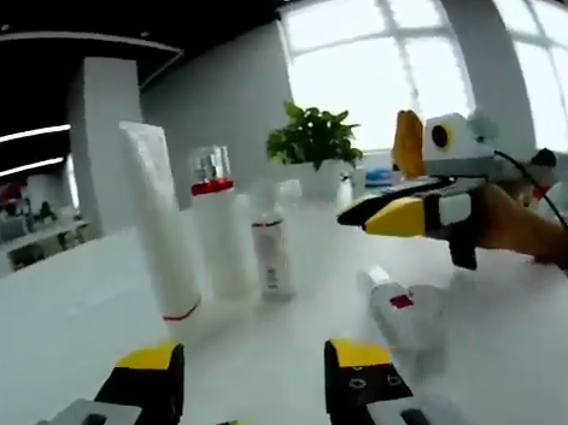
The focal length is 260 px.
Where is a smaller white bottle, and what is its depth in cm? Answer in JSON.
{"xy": [268, 228], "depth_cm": 24.1}
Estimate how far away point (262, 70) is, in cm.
233.3
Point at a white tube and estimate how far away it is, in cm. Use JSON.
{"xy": [145, 152], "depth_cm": 17.0}
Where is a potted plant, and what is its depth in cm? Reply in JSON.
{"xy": [314, 143], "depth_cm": 85.2}
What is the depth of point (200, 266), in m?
0.402
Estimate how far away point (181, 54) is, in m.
2.737
